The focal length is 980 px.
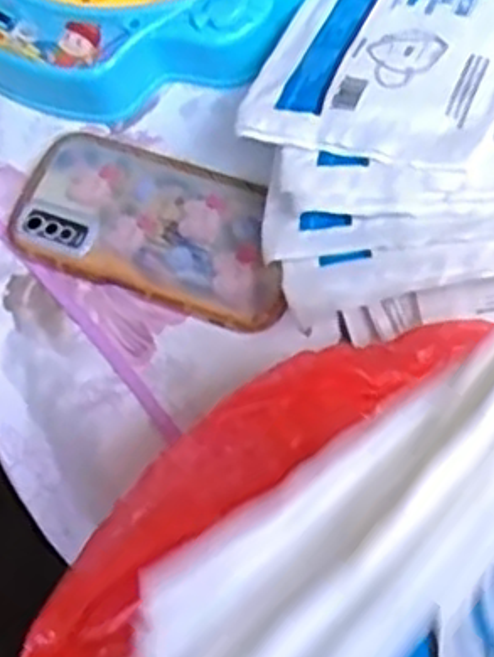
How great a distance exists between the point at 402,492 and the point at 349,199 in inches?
11.76

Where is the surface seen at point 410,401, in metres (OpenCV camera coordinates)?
(0.038, 0.017, 0.223)

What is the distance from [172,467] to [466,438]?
0.21m

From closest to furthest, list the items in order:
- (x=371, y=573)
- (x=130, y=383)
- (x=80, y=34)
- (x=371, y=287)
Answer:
(x=371, y=573), (x=371, y=287), (x=130, y=383), (x=80, y=34)

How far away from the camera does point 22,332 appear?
1.837 feet

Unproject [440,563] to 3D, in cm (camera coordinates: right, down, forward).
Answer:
(4.1, 4.9, 19.9)

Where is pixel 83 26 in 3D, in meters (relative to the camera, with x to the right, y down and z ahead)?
(-0.092, -0.171, 0.587)

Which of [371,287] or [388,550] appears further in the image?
[371,287]

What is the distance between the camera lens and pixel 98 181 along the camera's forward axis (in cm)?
57.9

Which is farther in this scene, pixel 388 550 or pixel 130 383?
pixel 130 383

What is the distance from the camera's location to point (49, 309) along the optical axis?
0.56m

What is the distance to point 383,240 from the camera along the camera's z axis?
47.5cm

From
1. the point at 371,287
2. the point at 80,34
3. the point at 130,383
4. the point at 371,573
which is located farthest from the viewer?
the point at 80,34

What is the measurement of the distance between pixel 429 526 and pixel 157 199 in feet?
1.29

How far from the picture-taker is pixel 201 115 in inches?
23.78

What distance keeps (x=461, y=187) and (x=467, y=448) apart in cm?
28.8

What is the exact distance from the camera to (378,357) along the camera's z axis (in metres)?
0.43

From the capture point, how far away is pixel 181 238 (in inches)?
21.77

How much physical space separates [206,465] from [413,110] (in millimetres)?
219

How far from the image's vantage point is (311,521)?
0.21 meters

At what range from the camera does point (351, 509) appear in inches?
8.15

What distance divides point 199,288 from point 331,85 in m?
0.13
